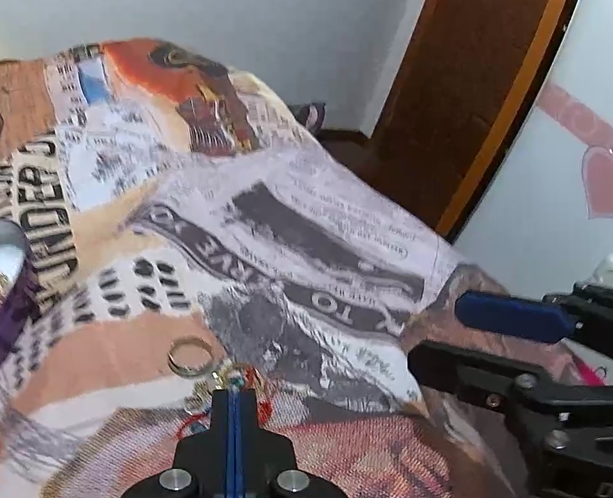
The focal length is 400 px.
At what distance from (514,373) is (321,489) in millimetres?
80

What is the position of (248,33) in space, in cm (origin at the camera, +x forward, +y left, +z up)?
(147.8, 20.3, 91.4)

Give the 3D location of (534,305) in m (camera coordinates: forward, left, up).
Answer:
(0.156, -0.104, -0.021)

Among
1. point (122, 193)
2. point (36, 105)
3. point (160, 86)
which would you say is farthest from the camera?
point (160, 86)

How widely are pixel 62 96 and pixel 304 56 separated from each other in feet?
4.624

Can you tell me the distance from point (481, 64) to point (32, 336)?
79.32 inches

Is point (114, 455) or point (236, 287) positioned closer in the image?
point (114, 455)

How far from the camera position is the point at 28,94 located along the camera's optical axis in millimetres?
504

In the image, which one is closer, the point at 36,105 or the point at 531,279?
the point at 36,105

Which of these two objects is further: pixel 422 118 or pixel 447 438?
pixel 422 118

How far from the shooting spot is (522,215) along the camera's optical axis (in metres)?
1.111

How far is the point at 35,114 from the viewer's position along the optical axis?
484mm

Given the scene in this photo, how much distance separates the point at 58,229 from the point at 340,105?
204.1cm

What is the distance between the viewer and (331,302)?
0.231m

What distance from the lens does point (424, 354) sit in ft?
0.452

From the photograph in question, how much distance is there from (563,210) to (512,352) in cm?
96.7

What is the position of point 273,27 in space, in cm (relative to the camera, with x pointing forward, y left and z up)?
(153.2, 9.9, 97.0)

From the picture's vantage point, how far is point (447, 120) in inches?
72.78

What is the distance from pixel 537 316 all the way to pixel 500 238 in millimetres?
1160

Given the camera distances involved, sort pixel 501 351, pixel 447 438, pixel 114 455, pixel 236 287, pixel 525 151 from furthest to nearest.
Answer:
pixel 525 151, pixel 501 351, pixel 236 287, pixel 447 438, pixel 114 455

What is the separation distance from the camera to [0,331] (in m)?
0.170

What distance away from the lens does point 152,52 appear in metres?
0.662

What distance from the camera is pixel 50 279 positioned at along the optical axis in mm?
227
